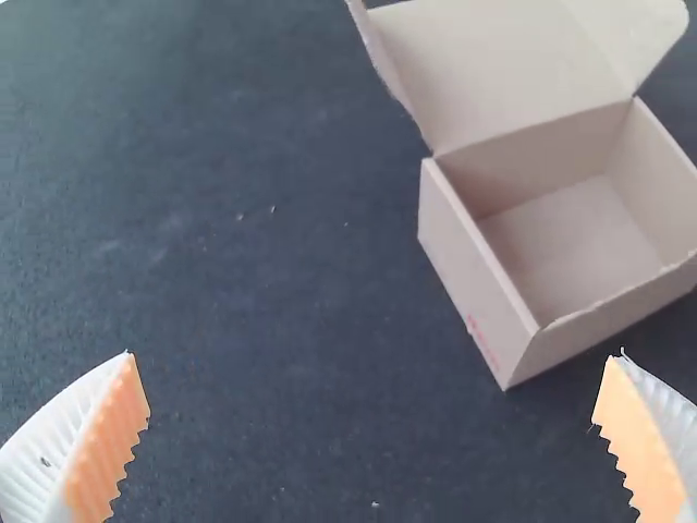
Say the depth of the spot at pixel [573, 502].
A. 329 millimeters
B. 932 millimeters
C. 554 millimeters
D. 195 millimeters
A
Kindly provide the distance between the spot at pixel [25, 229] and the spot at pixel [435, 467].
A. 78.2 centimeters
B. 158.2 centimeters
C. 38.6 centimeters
C
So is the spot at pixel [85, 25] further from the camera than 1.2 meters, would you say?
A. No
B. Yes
A
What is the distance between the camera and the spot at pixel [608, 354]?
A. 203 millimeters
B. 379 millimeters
B
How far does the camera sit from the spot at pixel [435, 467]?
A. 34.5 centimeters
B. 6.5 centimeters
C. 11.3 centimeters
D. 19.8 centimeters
A
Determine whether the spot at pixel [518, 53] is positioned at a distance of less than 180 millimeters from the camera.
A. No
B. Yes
A
